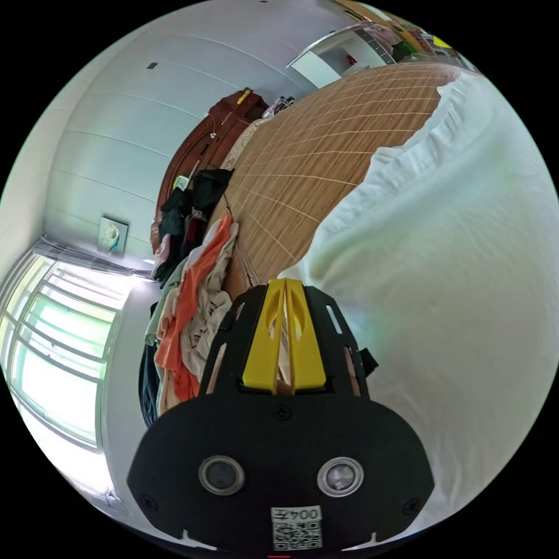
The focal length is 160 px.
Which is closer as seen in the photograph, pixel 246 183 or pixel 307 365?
pixel 307 365

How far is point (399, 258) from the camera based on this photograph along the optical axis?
10.9 centimetres

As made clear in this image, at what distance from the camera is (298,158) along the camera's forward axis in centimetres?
31.4

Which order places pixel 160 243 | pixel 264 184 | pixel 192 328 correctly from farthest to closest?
pixel 160 243, pixel 264 184, pixel 192 328

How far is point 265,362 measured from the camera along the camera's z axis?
68 millimetres

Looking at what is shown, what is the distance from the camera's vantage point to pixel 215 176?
108.9 centimetres

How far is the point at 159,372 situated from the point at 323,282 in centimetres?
38.7

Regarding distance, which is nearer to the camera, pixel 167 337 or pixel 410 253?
pixel 410 253

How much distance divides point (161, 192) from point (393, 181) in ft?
7.03

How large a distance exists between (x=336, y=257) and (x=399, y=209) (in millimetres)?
76

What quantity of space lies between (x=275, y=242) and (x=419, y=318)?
0.24 m

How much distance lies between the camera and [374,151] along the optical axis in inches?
6.20

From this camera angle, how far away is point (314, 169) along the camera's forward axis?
0.25 metres

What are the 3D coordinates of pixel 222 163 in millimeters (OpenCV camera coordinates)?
(-580, -1176, 1281)

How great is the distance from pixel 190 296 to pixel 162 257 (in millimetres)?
865

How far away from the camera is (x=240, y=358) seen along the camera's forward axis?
68mm

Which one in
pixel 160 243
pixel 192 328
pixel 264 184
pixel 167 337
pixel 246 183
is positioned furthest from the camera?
pixel 160 243

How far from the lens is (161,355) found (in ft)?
0.87

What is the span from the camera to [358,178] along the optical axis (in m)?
0.17

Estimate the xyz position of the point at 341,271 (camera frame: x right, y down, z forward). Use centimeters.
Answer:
(5.6, -1.3, 15.0)

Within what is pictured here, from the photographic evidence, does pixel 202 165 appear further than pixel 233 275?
Yes

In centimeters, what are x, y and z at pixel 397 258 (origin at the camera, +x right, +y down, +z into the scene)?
(9.2, -2.1, 11.0)

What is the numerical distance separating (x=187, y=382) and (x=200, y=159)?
1.92m
